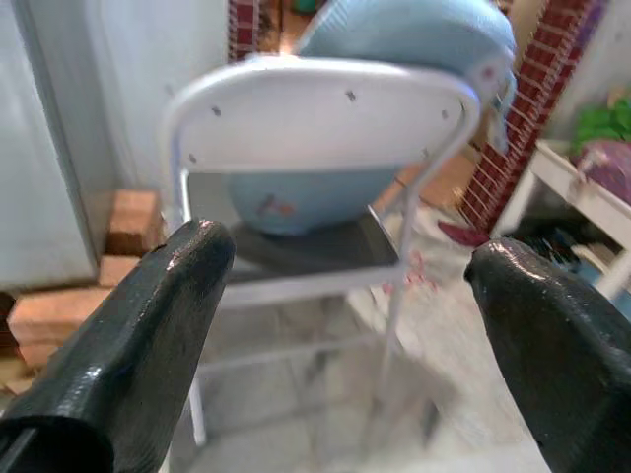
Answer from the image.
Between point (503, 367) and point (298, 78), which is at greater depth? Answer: point (298, 78)
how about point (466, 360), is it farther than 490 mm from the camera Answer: yes
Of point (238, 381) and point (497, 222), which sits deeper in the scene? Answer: point (497, 222)
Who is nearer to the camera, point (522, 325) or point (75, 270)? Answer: point (522, 325)
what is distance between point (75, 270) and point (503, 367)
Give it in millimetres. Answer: 881 mm
